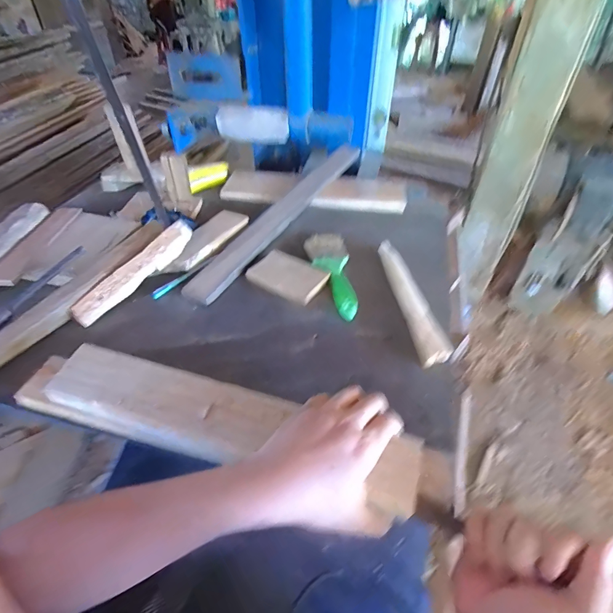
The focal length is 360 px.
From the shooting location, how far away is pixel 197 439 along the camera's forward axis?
1.202ft

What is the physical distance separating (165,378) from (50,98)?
1619 mm

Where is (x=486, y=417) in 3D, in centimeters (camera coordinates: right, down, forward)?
(60.3, 37.2, 121.2)

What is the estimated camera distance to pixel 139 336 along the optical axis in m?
0.518

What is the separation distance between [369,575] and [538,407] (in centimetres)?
104.0

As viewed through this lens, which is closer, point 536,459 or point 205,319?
point 205,319

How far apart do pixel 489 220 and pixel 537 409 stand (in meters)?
0.658

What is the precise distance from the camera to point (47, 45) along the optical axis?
149.8 cm

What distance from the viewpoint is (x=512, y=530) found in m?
0.274

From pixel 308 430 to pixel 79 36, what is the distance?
198.0 centimetres

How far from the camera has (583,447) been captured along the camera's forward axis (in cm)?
113.9

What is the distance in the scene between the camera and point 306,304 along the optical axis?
558 millimetres

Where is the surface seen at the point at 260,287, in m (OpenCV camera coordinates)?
(-0.075, -0.030, 0.581)

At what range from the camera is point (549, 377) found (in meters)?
1.308

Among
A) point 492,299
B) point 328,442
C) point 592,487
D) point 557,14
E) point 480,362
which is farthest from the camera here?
point 492,299

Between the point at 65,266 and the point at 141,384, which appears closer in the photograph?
the point at 141,384

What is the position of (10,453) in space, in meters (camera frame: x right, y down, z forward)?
(-0.907, 0.450, 1.109)

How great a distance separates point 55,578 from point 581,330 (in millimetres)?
1741

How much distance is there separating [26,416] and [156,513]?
115.3cm

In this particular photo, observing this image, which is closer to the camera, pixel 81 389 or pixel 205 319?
pixel 81 389

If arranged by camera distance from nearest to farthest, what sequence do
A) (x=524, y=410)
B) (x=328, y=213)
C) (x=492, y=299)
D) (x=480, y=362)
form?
(x=328, y=213), (x=524, y=410), (x=480, y=362), (x=492, y=299)

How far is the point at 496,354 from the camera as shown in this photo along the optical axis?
54.07 inches

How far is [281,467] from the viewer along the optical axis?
0.981 ft
